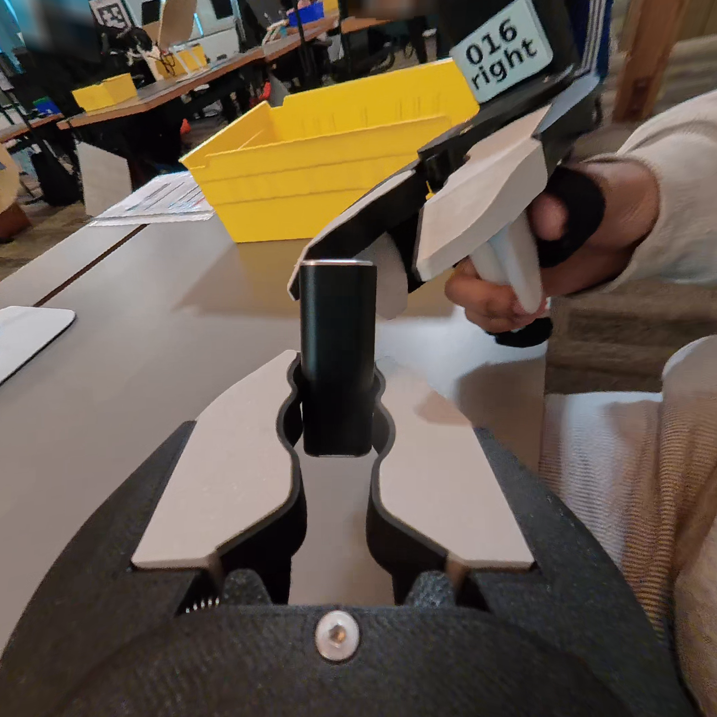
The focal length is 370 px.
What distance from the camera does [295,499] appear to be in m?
0.071

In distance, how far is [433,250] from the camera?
0.109 metres

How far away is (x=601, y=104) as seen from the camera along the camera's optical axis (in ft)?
8.446

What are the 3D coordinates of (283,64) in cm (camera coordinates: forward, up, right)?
(319.6, 238.6, -62.8)

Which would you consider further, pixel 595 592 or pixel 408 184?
pixel 408 184

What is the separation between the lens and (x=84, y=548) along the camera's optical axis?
6.1 cm

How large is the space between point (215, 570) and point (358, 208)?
0.157 metres

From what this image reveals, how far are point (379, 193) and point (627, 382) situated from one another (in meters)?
1.148

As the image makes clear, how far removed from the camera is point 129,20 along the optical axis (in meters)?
2.727

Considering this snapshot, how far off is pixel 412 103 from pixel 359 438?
1.652 feet

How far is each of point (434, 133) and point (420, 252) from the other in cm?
26.7

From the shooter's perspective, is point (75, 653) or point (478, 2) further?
point (478, 2)

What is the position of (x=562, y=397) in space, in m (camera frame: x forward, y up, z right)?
(0.342, -0.037, 0.185)

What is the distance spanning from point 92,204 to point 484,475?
10.135ft

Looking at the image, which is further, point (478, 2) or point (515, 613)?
point (478, 2)

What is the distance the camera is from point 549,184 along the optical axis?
0.493ft

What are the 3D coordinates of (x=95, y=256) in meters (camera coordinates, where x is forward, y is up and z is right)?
(0.548, 0.149, -0.395)

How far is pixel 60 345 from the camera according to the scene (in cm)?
38.4

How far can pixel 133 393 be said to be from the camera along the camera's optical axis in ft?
0.994

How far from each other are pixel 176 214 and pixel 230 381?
0.442 m

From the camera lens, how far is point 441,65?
1.473 ft
